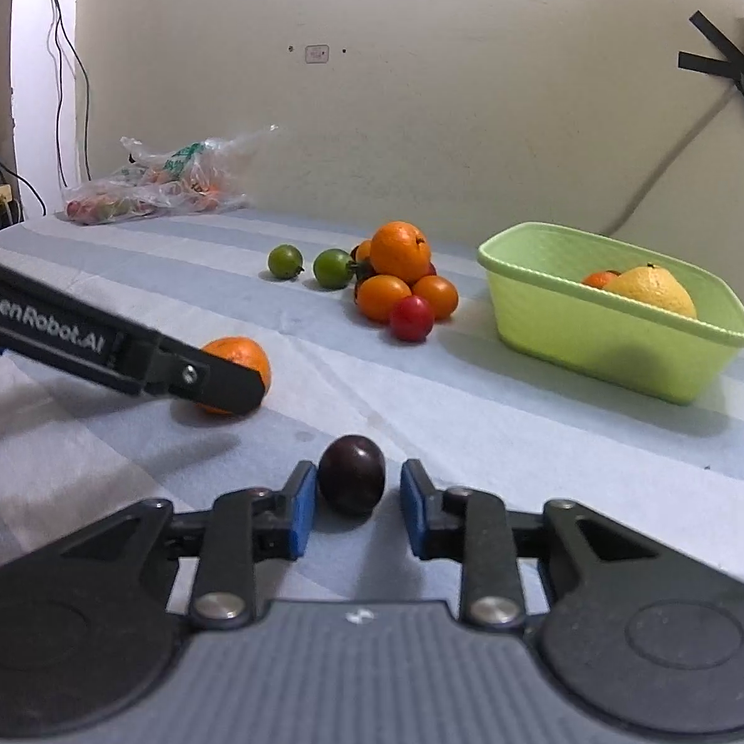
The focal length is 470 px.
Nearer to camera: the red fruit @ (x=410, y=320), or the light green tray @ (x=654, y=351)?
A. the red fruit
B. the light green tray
B. the light green tray
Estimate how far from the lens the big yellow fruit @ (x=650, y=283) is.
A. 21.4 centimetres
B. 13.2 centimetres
A. 21.4 centimetres
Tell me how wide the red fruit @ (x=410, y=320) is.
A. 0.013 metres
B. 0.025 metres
B. 0.025 metres
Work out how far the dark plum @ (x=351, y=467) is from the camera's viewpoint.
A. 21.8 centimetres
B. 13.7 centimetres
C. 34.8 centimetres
B. 13.7 centimetres
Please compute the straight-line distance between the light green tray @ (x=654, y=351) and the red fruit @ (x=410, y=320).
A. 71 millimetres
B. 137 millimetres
B. 137 millimetres
